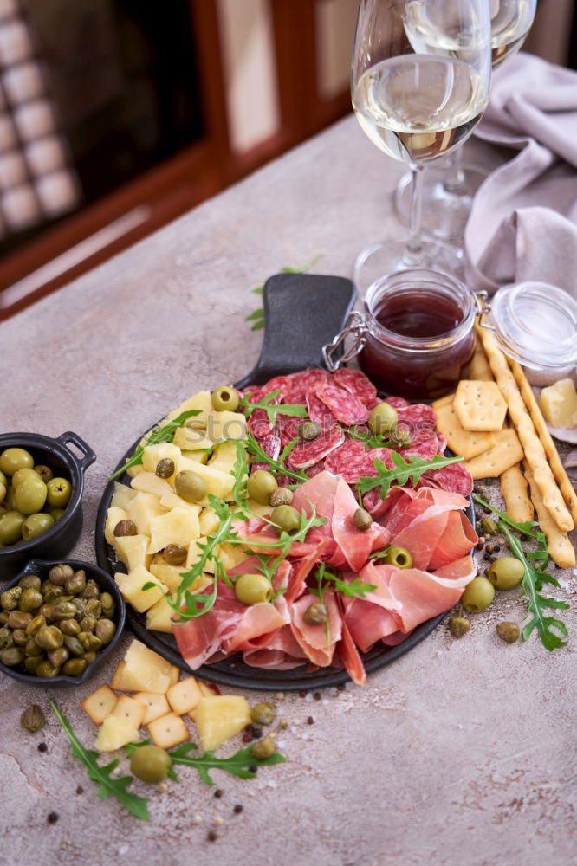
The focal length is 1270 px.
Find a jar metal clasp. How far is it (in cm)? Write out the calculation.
Location: (340, 339)
Endpoints: (327, 369), (362, 316)
Span in pixels = sqrt((362 - 327)^2 + (369 - 316)^2) = 64 px
Real span: about 4.3 cm
Depth = focal length * real span / span in pixels = 1270 * 4.3 / 64 = 85.3 cm
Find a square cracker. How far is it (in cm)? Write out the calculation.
Location: (461, 434)
Endpoints: (435, 411), (482, 451)
Span in pixels = sqrt((482 - 435)^2 + (451 - 411)^2) = 62 px
Real span: about 4.2 cm
Depth = focal length * real span / span in pixels = 1270 * 4.2 / 62 = 86.0 cm
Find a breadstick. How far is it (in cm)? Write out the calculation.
Location: (526, 434)
Endpoints: (482, 328), (567, 531)
Span in pixels = sqrt((567 - 482)^2 + (531 - 328)^2) = 220 px
Real span: about 14.5 cm
Depth = focal length * real span / span in pixels = 1270 * 14.5 / 220 = 83.7 cm
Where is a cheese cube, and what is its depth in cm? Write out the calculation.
Location: (221, 719)
Endpoints: (200, 739), (243, 697)
Span in pixels = sqrt((243 - 200)^2 + (739 - 697)^2) = 60 px
Real span: about 3.5 cm
Depth = focal length * real span / span in pixels = 1270 * 3.5 / 60 = 74.1 cm
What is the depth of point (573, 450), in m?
0.860
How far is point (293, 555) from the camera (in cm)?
77.3
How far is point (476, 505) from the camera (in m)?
0.837
